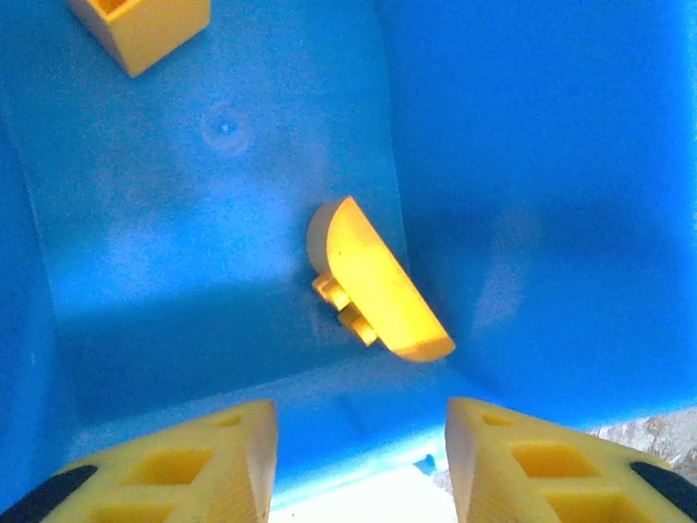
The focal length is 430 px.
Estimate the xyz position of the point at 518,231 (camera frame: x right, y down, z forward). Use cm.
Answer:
(4.5, -0.8, 11.5)

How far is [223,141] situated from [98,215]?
0.047 m

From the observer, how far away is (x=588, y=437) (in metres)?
0.070

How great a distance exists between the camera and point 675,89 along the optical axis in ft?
0.241

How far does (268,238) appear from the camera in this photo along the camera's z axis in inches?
6.11

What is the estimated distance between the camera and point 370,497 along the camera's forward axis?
0.179 metres

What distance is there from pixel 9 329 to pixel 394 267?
107 millimetres

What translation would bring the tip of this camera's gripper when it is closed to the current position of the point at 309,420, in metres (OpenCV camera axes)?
(-0.015, 0.014, 0.040)

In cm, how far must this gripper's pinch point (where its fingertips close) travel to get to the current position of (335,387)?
5.9

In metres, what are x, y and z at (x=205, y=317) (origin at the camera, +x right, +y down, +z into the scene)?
(-0.052, 0.019, 0.150)

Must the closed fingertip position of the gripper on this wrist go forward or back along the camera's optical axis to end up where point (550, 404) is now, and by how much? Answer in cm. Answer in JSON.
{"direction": "forward", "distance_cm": 2.1}

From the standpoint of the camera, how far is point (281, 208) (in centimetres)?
15.6

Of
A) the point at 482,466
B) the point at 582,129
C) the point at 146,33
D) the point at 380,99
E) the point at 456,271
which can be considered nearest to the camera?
the point at 482,466

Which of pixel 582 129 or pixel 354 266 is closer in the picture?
pixel 582 129

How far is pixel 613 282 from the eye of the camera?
0.091m

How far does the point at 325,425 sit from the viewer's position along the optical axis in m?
0.128

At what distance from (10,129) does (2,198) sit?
2.7 centimetres

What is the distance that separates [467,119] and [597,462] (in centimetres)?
9.7

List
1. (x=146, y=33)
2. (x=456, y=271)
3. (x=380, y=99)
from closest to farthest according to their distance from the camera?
(x=146, y=33) < (x=456, y=271) < (x=380, y=99)

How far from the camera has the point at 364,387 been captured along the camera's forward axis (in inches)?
5.85

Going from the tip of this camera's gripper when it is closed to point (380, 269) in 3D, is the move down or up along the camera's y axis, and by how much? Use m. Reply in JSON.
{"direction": "up", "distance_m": 0.033}

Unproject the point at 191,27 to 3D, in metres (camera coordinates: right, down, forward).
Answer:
(-0.051, -0.073, 0.132)

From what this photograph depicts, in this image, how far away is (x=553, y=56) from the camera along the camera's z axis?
3.77 inches

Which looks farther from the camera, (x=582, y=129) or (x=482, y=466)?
(x=582, y=129)

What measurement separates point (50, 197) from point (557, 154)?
0.146 m

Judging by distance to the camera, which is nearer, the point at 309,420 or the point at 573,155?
the point at 573,155

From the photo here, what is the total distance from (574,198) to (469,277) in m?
0.047
